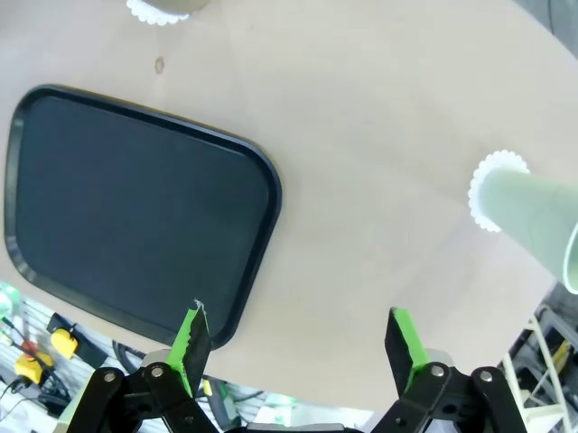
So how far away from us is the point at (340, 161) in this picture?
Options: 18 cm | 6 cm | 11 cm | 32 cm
32 cm
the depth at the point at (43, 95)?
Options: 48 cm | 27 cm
27 cm
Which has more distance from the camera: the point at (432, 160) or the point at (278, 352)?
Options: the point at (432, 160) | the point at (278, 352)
the point at (278, 352)
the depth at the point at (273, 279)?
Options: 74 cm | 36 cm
36 cm
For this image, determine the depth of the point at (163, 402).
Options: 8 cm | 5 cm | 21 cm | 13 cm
8 cm
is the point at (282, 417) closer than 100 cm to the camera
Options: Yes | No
Yes
